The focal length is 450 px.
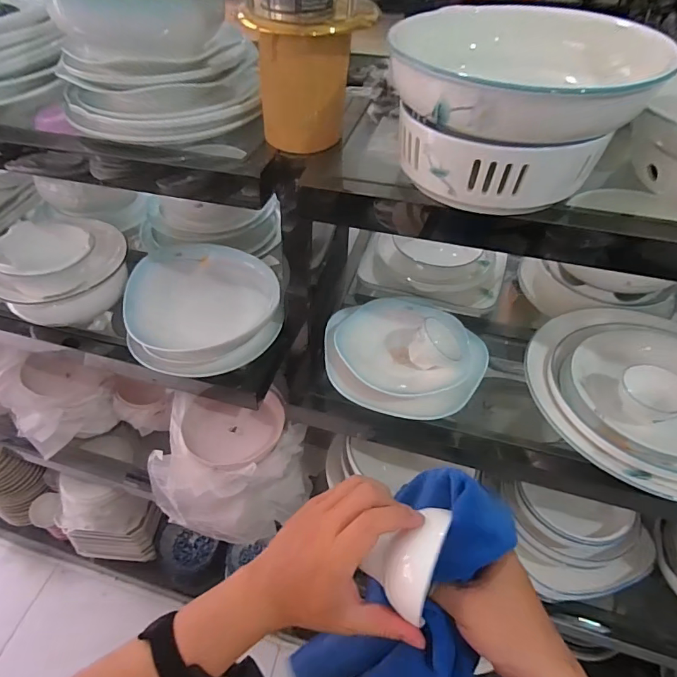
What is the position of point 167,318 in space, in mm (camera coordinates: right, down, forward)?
(-357, -39, 923)

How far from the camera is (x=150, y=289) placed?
35.75 inches

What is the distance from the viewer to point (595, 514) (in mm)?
903

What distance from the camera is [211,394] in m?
0.92

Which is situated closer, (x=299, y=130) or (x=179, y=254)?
(x=299, y=130)

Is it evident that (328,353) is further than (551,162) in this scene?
Yes

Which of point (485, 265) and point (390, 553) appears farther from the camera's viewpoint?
point (485, 265)

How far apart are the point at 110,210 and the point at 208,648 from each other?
3.583 feet

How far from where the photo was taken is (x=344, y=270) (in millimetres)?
1071

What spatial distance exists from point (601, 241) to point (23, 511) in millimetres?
2167

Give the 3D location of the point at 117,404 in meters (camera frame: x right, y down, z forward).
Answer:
(-0.534, 0.160, 1.046)

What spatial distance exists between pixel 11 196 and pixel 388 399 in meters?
1.21

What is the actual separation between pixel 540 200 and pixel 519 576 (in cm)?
40.4

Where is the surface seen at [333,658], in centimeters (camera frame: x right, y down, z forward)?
(-0.5, 29.6, 39.6)

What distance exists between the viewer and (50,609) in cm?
142.9

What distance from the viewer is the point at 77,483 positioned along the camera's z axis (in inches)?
47.33

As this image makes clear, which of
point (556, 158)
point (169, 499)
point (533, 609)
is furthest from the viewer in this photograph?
point (169, 499)

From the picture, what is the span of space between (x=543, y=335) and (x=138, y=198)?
3.332 feet

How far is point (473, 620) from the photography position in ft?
1.07

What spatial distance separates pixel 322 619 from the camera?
12.90 inches

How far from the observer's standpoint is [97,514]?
47.06 inches

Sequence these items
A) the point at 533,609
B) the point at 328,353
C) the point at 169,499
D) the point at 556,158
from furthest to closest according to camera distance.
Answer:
the point at 169,499 → the point at 328,353 → the point at 556,158 → the point at 533,609

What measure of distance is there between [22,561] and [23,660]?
317mm
